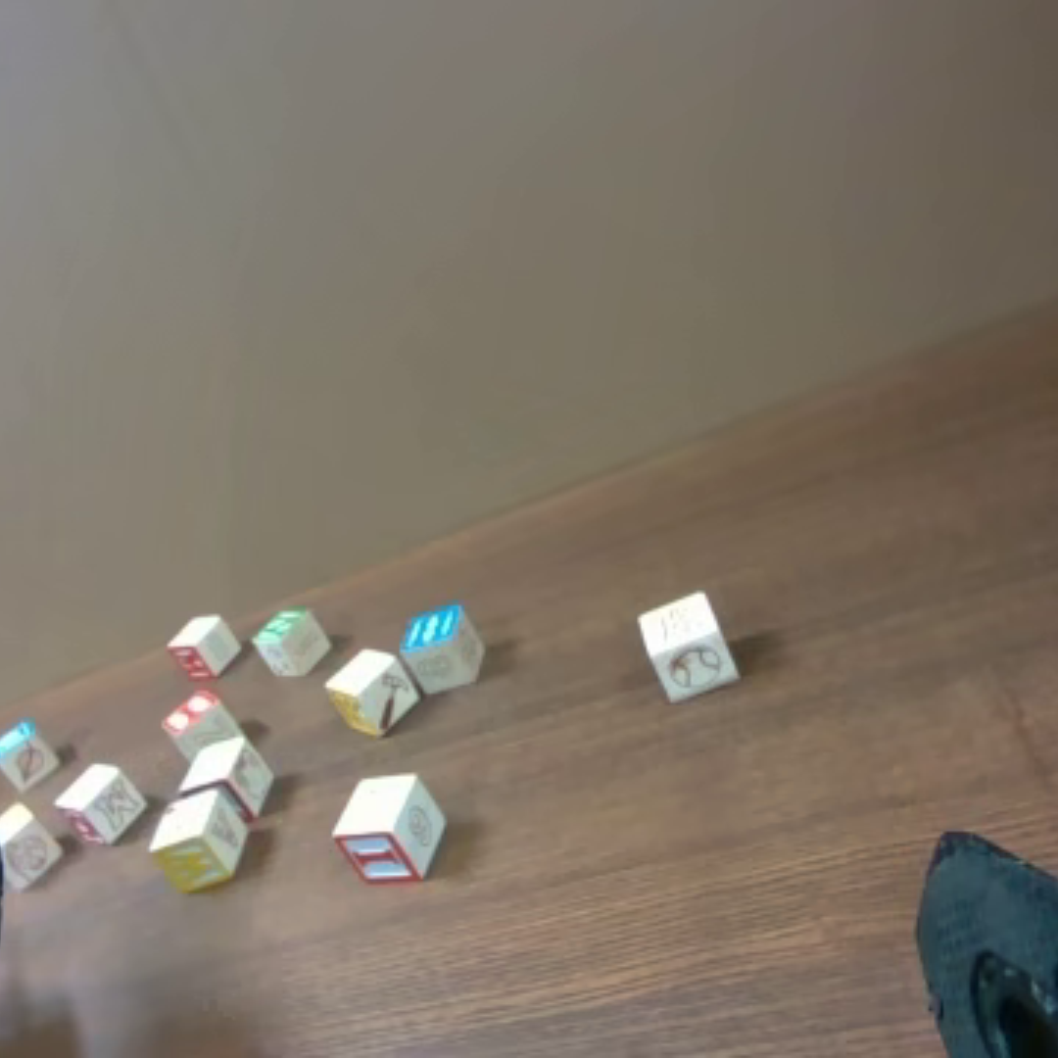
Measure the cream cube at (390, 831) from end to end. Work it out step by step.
Real size ≈ 4.7 cm
Endpoints: (365, 881), (417, 779)
Size in the image = √((417 − 365)² + (881 − 779)²) = 114 px
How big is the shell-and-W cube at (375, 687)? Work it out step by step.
Real size ≈ 3.8 cm
Endpoints: (344, 716), (401, 665)
Size in the image = √((401 − 344)² + (716 − 665)²) = 76 px
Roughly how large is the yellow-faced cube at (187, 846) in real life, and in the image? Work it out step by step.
Real size ≈ 4.1 cm
Endpoints: (157, 862), (241, 820)
Size in the image = √((241 − 157)² + (862 − 820)²) = 94 px
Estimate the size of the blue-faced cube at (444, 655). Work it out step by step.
Real size ≈ 4.0 cm
Endpoints: (425, 615), (460, 686)
Size in the image = √((460 − 425)² + (686 − 615)²) = 79 px
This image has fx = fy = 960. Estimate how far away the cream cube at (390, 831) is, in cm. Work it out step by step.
Distance = focal length × real size ÷ size in the image = 960 × 4.7 ÷ 114 = 39.6 cm
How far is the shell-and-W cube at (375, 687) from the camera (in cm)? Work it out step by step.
Distance = focal length × real size ÷ size in the image = 960 × 3.8 ÷ 76 = 48.0 cm
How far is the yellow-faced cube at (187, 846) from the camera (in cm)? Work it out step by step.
Distance = focal length × real size ÷ size in the image = 960 × 4.1 ÷ 94 = 41.9 cm
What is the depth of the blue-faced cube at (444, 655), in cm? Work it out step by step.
Distance = focal length × real size ÷ size in the image = 960 × 4.0 ÷ 79 = 48.6 cm
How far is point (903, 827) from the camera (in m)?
0.296
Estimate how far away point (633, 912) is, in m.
0.316
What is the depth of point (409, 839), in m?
0.370
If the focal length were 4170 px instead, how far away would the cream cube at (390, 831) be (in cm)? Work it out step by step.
Distance = focal length × real size ÷ size in the image = 4170 × 4.7 ÷ 114 = 171.9 cm
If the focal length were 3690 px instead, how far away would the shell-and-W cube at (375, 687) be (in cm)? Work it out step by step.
Distance = focal length × real size ÷ size in the image = 3690 × 3.8 ÷ 76 = 184.5 cm
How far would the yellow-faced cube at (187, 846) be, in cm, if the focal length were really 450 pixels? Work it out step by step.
Distance = focal length × real size ÷ size in the image = 450 × 4.1 ÷ 94 = 19.6 cm
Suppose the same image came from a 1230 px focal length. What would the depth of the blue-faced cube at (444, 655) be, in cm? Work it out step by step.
Distance = focal length × real size ÷ size in the image = 1230 × 4.0 ÷ 79 = 62.3 cm
